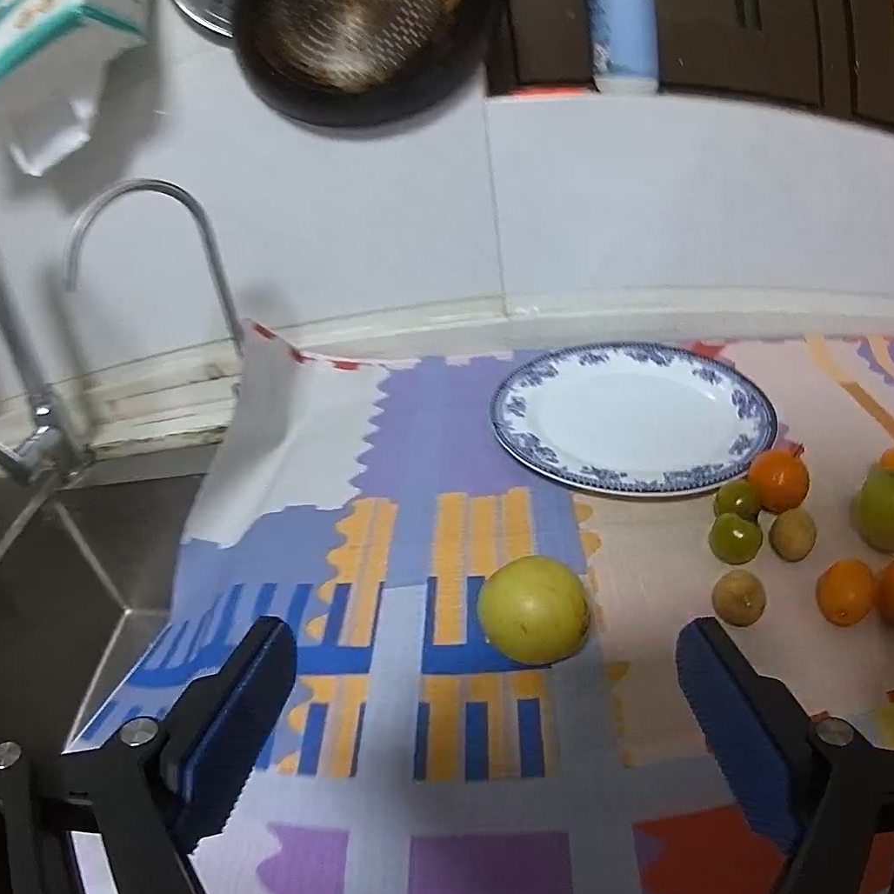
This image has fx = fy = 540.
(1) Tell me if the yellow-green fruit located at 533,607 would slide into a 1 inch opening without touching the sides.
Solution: no
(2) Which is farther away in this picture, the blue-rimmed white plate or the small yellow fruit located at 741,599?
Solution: blue-rimmed white plate
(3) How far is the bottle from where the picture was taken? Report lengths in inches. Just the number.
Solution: 13.4
